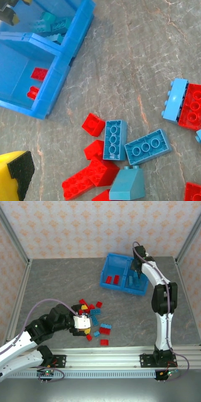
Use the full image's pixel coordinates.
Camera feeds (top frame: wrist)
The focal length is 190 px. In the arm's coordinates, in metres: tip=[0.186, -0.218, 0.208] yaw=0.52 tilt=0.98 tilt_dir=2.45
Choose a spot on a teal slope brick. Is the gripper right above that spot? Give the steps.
Teal slope brick: at (128, 183)
Going straight down, the gripper lands at: (195, 170)
Error right in the image ≈ -0.083 m
Error up in the image ≈ -0.015 m
Image right, in the arm's axes = (cos(yaw), sin(yaw)) = (cos(0.52), sin(0.52)) = (0.868, 0.497)
Image up, in the arm's axes = (-sin(yaw), cos(yaw)) = (-0.497, 0.868)
Move = error right × image right + error up × image up = -0.083 × (0.868, 0.497) + (-0.015) × (-0.497, 0.868) = (-0.065, -0.054) m
New position = tip + move = (0.186, -0.218) + (-0.065, -0.054) = (0.121, -0.272) m
Distance to move = √((-0.065)² + (-0.054)²) = 0.085 m
Lined up (within 0.02 m)? 0.085 ≥ 0.02, so no
